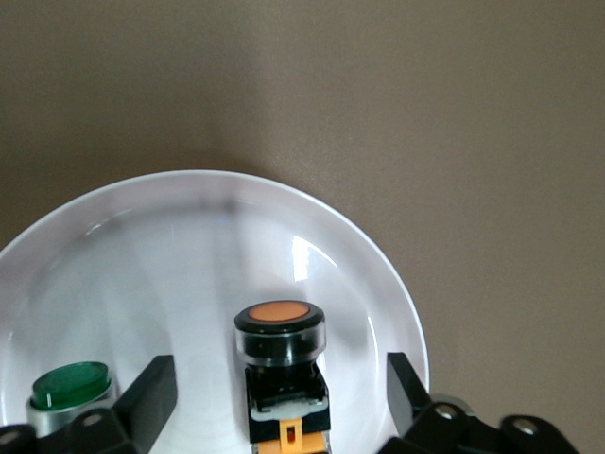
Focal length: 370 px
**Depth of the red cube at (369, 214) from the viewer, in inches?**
I don't see any red cube in this image.

**Pixel (109, 340) — depth, in inches?**
5.7 in

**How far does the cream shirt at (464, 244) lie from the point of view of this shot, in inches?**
I'd need a view that shows the cream shirt, and this one doesn't.

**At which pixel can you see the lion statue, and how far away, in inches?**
I can't find the lion statue in this picture.

**Can you measure pixel (384, 305) to pixel (573, 140), in inches?**
5.0 in

**distance from camera to the white plate at (359, 273), in inches?**
6.2 in

